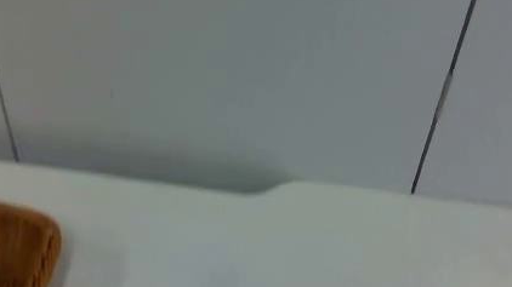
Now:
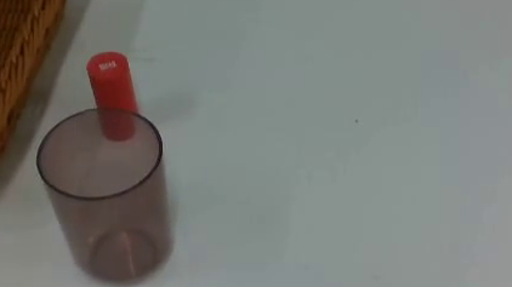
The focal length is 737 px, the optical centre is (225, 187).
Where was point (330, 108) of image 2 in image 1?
out of view
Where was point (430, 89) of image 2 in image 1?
out of view
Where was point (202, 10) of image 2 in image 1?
out of view
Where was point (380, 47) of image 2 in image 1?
out of view
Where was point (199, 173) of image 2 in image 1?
out of view
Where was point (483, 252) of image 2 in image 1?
out of view
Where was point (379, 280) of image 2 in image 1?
out of view
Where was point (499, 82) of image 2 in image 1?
out of view
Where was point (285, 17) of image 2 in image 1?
out of view
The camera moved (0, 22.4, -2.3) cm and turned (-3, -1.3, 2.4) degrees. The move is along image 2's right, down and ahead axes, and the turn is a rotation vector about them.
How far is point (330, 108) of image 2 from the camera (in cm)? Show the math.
Same point in image 1: out of view, so can't triangulate
Depth ≈ 56.4 cm
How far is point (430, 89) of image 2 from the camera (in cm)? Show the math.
Same point in image 1: out of view, so can't triangulate
Depth ≈ 57.5 cm
